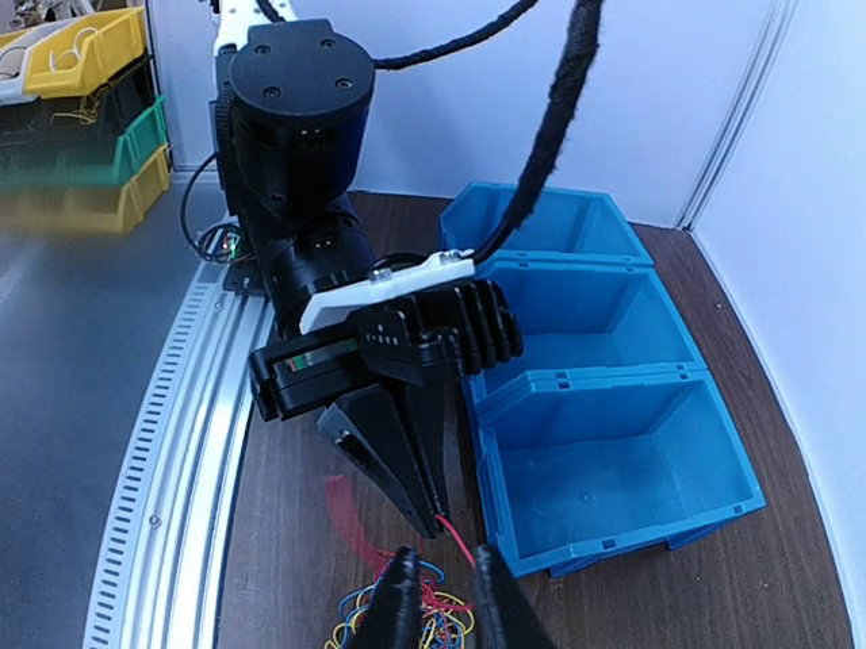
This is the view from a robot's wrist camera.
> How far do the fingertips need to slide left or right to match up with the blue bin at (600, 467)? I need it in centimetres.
Around 16.8 cm right.
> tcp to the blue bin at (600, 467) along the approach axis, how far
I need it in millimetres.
That'd be 289 mm.
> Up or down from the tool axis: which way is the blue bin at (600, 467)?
Shift down.
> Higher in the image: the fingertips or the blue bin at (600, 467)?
The blue bin at (600, 467) is higher in the image.
